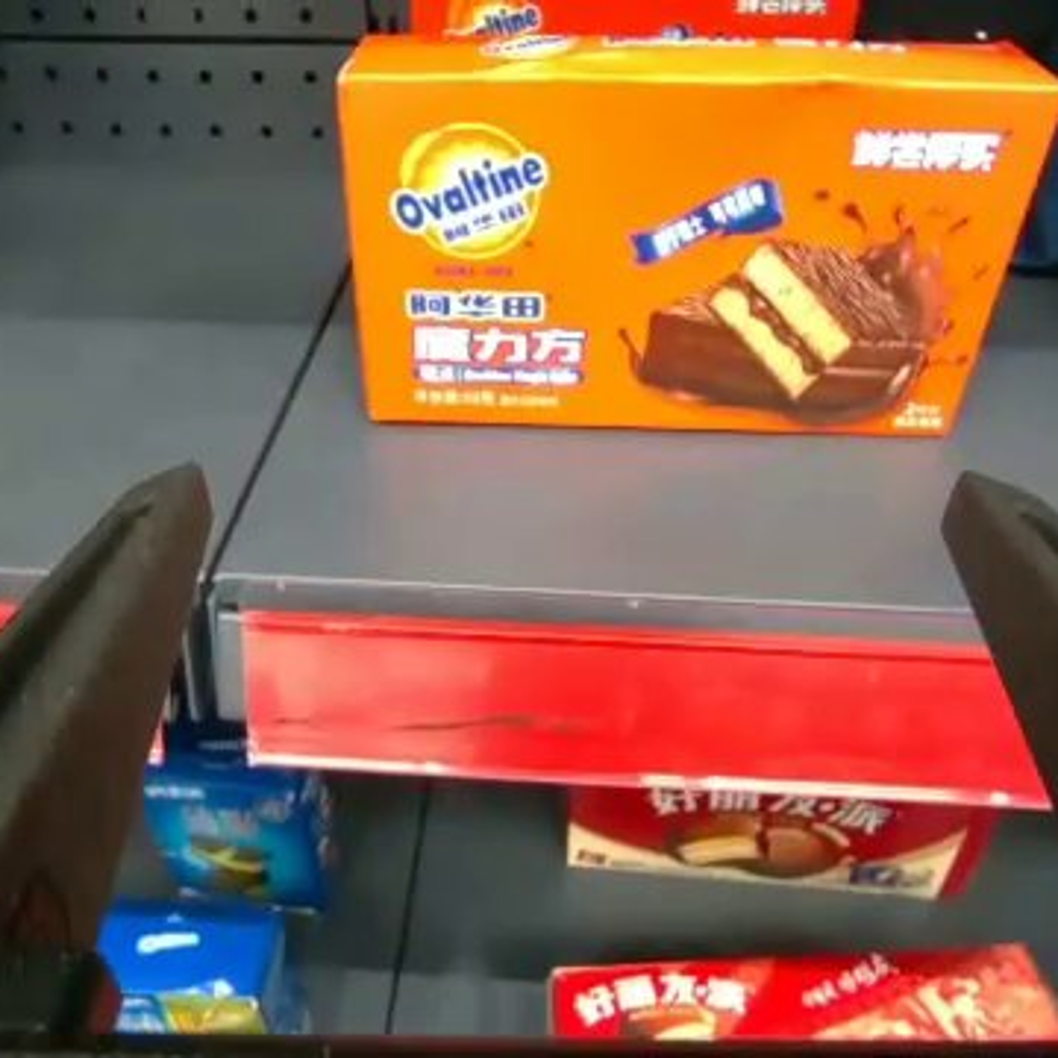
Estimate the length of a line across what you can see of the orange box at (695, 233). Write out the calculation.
Actual span ~ 18.2 cm
Opposite edges: (350, 224), (1011, 242)
Apparent span = sqrt((1011 - 350)**2 + (242 - 224)**2) = 661 px
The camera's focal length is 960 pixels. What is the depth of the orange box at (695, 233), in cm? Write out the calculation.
Distance = focal length * actual span / apparent span = 960 * 18.2 / 661 = 26.4 cm
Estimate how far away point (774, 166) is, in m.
0.252
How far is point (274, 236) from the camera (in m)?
0.406
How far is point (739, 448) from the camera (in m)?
0.297
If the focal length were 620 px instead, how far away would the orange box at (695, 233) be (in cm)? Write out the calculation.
Distance = focal length * actual span / apparent span = 620 * 18.2 / 661 = 17.1 cm
